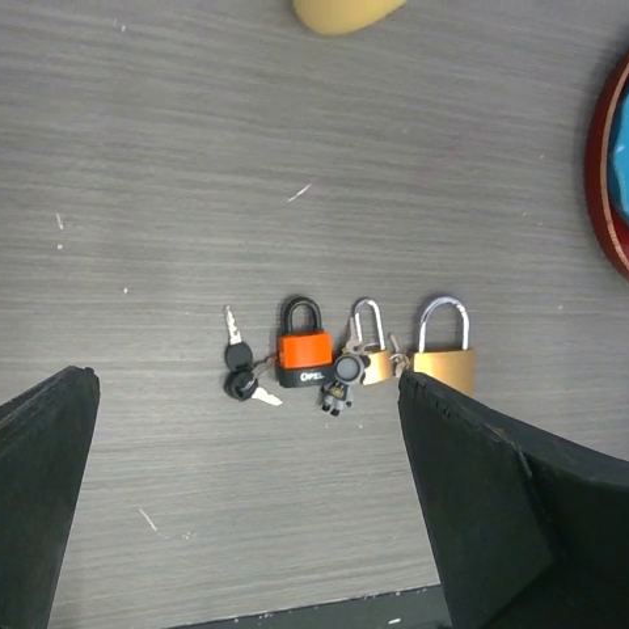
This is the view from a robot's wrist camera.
Q: Is the key at 237,353 or the small brass padlock at 378,353 nearer my end effector? Answer in a sentence.
A: Closest is the key.
